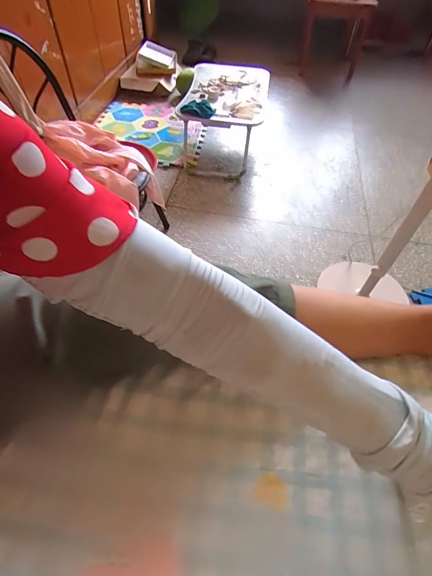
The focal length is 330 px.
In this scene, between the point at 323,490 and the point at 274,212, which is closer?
the point at 323,490

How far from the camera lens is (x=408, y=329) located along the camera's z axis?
0.47m

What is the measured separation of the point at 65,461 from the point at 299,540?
270mm

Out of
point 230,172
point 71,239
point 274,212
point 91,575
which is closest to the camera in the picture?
point 71,239

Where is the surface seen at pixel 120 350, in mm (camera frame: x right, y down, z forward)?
(-120, 79, 414)

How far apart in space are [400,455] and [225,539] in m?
0.20

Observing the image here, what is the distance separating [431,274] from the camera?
118.6 centimetres

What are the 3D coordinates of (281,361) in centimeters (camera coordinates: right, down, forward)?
(5.1, 5.8, 25.9)

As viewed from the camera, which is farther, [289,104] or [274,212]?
[289,104]

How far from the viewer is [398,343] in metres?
0.47

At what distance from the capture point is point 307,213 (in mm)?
1387

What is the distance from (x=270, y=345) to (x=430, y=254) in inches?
50.34

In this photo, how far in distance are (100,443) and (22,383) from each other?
0.389 ft

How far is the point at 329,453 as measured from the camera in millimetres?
390

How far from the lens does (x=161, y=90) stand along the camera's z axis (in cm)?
187.7

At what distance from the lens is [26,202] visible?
180mm

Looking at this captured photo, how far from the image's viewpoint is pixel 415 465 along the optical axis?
268 millimetres

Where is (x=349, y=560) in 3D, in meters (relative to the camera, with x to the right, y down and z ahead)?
(0.135, 0.276, 0.333)

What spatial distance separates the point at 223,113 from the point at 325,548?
146.3 cm

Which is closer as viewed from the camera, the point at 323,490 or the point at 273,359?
the point at 273,359

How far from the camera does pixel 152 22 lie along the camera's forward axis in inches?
77.81

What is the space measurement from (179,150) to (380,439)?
1.56 m

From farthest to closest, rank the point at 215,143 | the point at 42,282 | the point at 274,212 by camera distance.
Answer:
the point at 215,143 → the point at 274,212 → the point at 42,282
